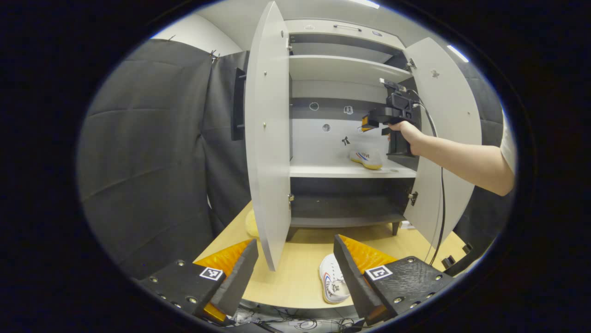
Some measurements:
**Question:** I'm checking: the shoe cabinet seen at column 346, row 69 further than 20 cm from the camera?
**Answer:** yes

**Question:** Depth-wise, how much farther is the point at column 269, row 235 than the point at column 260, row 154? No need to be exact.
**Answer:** approximately 4 cm

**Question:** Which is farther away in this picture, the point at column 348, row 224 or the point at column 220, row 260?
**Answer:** the point at column 348, row 224

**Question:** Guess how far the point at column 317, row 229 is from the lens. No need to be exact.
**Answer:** approximately 57 cm

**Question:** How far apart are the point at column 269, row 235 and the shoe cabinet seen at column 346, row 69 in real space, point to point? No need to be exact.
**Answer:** approximately 61 cm

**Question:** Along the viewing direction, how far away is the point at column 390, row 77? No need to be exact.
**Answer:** approximately 38 cm

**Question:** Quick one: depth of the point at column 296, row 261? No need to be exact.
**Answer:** approximately 40 cm

